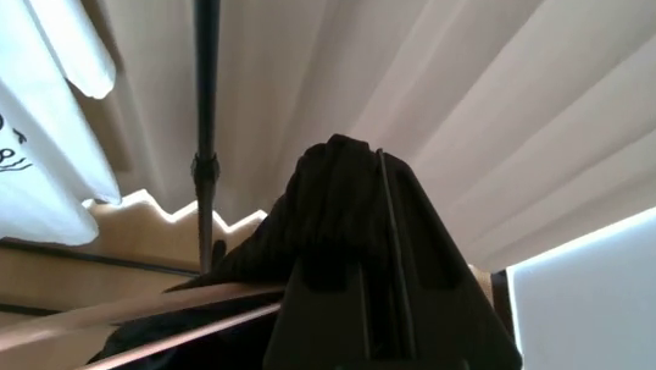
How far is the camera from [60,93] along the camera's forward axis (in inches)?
23.44

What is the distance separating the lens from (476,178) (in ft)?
3.05

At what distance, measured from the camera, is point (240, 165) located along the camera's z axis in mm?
977

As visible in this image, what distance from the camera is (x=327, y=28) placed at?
0.62 meters

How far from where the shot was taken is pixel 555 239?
1167 mm

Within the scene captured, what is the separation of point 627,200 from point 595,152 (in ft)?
0.85

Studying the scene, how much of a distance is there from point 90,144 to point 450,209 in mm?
850

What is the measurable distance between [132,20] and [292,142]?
16.30 inches

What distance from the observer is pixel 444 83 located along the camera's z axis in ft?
2.22

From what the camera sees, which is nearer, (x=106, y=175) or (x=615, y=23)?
(x=615, y=23)

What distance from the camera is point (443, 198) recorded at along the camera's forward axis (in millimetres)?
1029

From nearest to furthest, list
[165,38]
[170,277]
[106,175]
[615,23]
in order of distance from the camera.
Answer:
[615,23] < [165,38] < [106,175] < [170,277]

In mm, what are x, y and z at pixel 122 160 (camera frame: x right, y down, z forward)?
(-501, -59, 977)

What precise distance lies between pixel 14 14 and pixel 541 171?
0.95m

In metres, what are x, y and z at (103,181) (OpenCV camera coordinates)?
(-0.464, -0.008, 0.827)

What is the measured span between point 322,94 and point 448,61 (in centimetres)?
23.8

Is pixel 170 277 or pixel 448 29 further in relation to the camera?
pixel 170 277

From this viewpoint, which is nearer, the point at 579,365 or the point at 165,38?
the point at 165,38

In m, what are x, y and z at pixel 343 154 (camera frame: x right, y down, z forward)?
(0.004, -0.008, 0.108)

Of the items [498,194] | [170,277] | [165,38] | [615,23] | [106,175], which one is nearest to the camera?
[615,23]

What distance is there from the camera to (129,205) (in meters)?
1.26

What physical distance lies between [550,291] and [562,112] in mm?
745

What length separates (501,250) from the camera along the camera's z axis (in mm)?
1298
